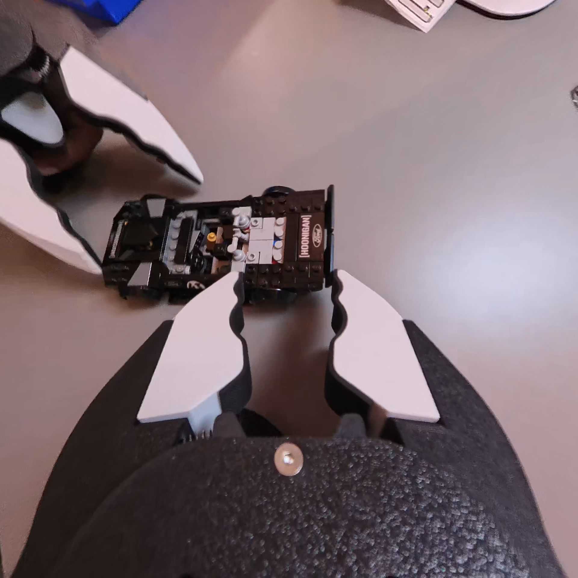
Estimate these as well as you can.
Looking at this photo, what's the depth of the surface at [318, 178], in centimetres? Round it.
19
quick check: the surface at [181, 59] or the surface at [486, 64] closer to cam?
surface at [486, 64]
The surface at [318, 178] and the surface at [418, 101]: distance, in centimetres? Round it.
10
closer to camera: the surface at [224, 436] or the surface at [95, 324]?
surface at [224, 436]
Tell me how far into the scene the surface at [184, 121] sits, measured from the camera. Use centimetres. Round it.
23
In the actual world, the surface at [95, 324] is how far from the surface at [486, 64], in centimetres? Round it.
36
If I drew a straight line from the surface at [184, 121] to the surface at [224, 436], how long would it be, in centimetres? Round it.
27
